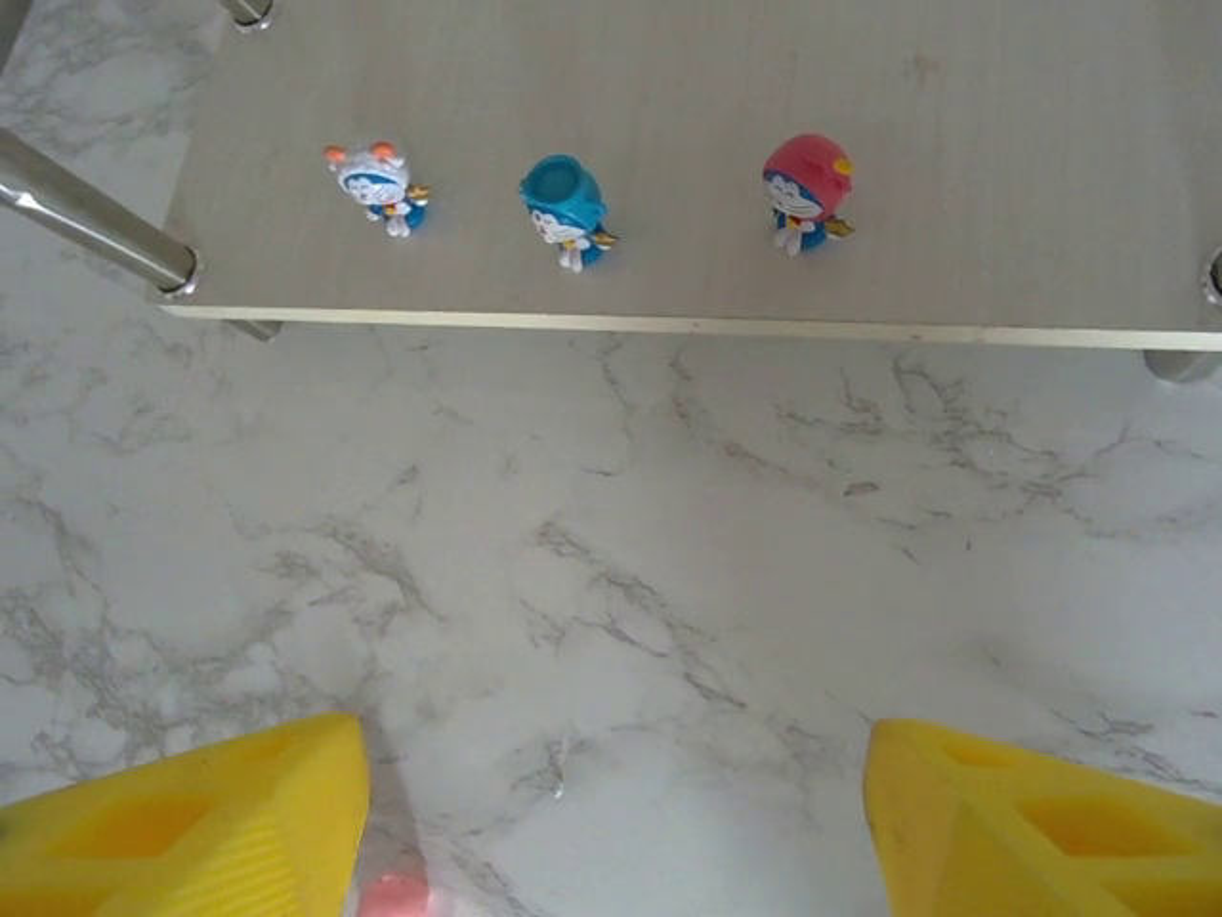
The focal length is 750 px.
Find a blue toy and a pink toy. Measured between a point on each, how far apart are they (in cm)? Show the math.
Blue toy: at (562, 195), depth ≈ 27.6 cm
Pink toy: at (808, 172), depth ≈ 25.1 cm
Offset across the image ≈ 8.4 cm
Depth offset = 27.6 - 25.1 = 2.5 cm
Distance = √(offset across the image² + depth offset²) = √(8.4² + 2.5²) = 8.8 cm
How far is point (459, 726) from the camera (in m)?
0.353
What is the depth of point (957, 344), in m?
0.329
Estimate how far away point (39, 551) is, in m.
0.456
